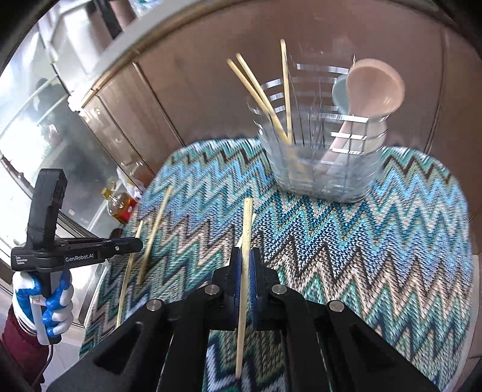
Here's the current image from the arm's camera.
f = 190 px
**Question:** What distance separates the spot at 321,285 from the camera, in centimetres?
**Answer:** 17.0cm

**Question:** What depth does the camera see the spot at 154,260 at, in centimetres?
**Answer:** 25.3cm

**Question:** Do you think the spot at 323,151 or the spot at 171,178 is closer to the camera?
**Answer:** The spot at 323,151

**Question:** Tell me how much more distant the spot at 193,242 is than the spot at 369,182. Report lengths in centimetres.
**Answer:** 7.8cm

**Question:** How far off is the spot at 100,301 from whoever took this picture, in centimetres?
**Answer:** 22.7cm

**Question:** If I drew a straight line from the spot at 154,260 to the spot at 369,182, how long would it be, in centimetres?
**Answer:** 31.1cm

